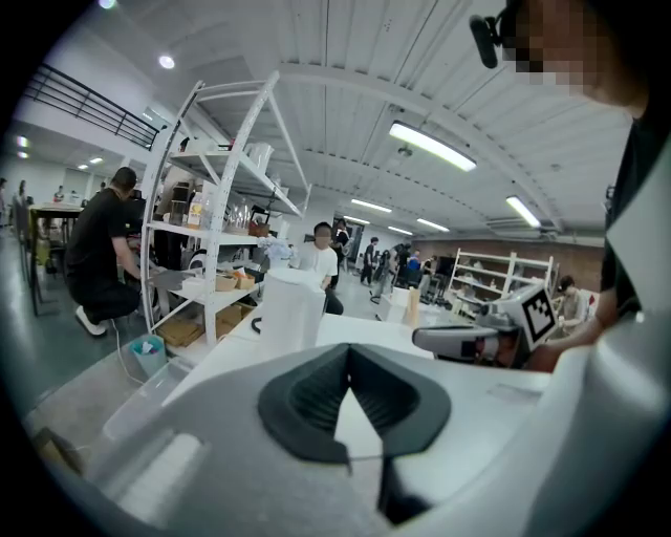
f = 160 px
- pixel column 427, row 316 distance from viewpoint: 2.331 m
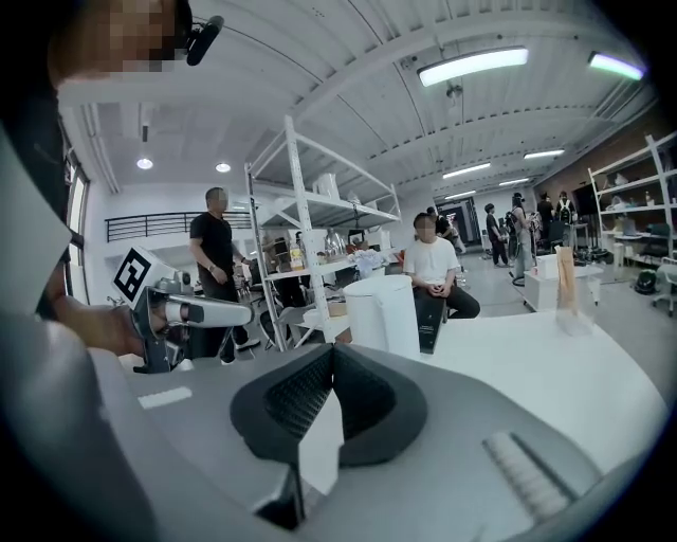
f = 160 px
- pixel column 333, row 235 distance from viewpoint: 1.092 m
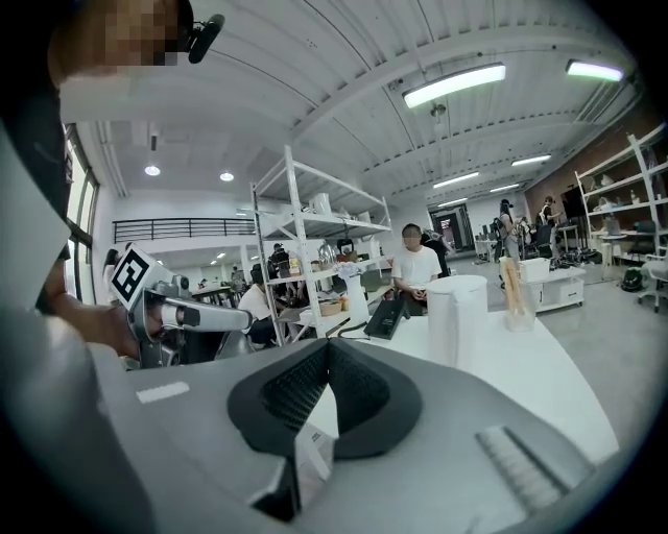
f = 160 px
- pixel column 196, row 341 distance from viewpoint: 0.159 m
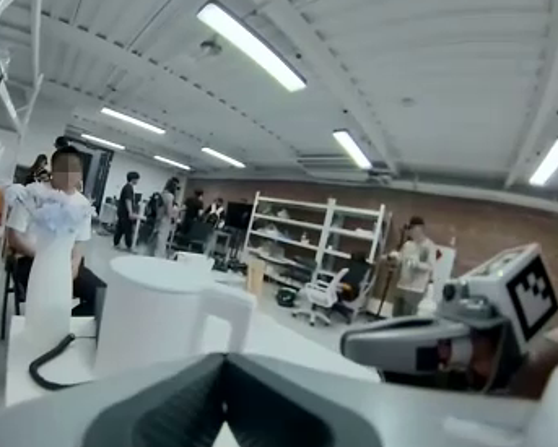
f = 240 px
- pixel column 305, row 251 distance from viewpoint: 4.980 m
